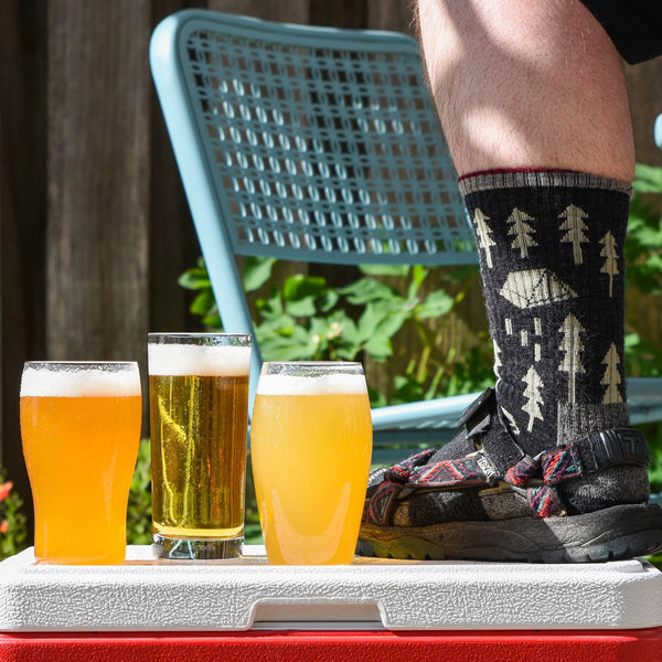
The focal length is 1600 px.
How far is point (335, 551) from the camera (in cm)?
115.1
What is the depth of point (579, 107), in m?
1.211
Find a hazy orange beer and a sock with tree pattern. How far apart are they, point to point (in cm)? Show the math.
Hazy orange beer: at (81, 457), depth ≈ 113.2 cm
Sock with tree pattern: at (553, 298), depth ≈ 120.8 cm
Difference in the image plane ≈ 36.2 cm
Depth difference = 120.8 - 113.2 = 7.6 cm
Total distance = sqrt(difference in the image plane^2 + depth difference^2) = sqrt(36.2^2 + 7.6^2) = 37.0 cm
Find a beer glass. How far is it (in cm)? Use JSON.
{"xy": [199, 441], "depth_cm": 114.3}
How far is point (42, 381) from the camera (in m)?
1.137
